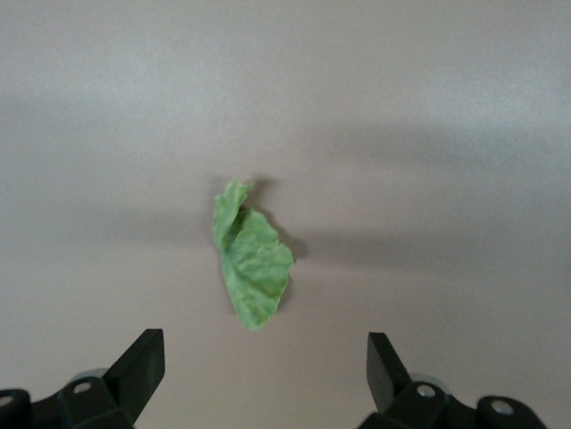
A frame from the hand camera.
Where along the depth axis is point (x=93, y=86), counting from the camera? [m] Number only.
0.288
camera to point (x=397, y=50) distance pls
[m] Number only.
0.274
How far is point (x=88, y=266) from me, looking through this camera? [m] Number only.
0.334
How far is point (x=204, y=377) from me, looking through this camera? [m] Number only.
0.366
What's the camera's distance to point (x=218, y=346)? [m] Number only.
0.355
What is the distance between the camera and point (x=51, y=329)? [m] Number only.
0.354
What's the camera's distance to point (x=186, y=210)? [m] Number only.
0.316
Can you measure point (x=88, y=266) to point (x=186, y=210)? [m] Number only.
0.115
